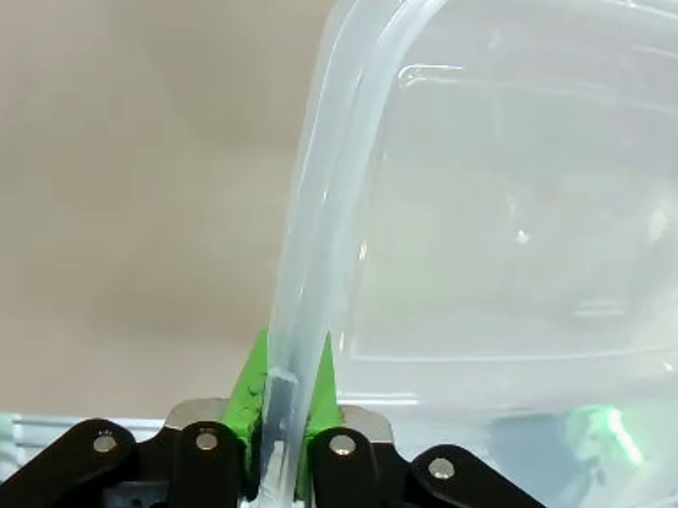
Is the point at (216, 23) set back farther from the camera than the point at (121, 379)?
=> no
Is the point at (48, 121) set back farther from the camera than the point at (135, 266)?
=> no
Is the point at (128, 87) set back farther from the camera than the point at (154, 317)?
=> no
distance camera the point at (195, 80)
[centimeters]
=> 28.1
Please estimate how far the point at (154, 317) lies from the point at (216, 23). [centimeters]
=> 15.9
What's the straight distance from the point at (121, 379) over to the point at (195, 80)? [centimeters]
=> 17.8
